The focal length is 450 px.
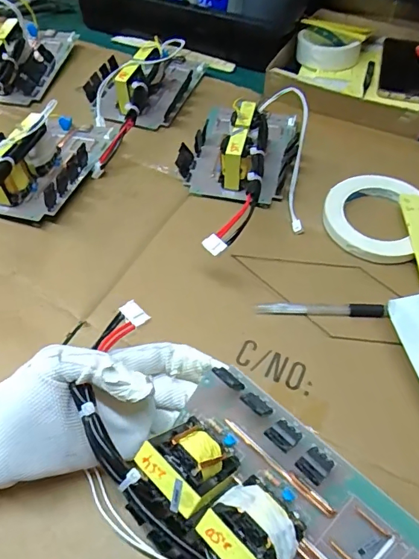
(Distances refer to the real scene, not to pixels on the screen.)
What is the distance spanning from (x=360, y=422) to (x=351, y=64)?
1.706 ft

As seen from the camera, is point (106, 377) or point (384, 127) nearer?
point (106, 377)

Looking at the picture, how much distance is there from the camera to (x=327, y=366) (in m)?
0.37

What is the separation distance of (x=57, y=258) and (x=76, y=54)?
40.6cm

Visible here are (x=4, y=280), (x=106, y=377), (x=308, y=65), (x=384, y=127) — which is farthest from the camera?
(x=308, y=65)

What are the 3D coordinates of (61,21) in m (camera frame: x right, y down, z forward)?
(-0.261, -0.454, 0.787)

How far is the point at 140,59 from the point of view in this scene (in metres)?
0.56

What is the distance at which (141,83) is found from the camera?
534 millimetres

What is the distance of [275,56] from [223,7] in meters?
0.14

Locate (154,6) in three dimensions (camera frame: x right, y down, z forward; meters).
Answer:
(-0.082, -0.408, 0.669)

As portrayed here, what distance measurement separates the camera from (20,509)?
305mm

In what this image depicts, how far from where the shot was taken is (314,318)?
0.40m

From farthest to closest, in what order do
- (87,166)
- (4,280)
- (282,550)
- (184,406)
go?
1. (87,166)
2. (4,280)
3. (184,406)
4. (282,550)

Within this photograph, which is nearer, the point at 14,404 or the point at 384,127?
the point at 14,404

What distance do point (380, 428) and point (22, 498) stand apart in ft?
0.86

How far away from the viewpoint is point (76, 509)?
0.31 metres

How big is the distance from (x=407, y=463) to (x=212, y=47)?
0.62m

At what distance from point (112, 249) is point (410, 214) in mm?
305

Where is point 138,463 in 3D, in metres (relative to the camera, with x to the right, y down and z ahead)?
(-0.040, 0.104, 0.254)

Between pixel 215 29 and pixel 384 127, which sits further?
pixel 215 29

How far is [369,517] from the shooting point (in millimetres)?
244

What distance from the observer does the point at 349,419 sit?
0.35 meters

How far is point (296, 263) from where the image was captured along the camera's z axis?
0.45 m
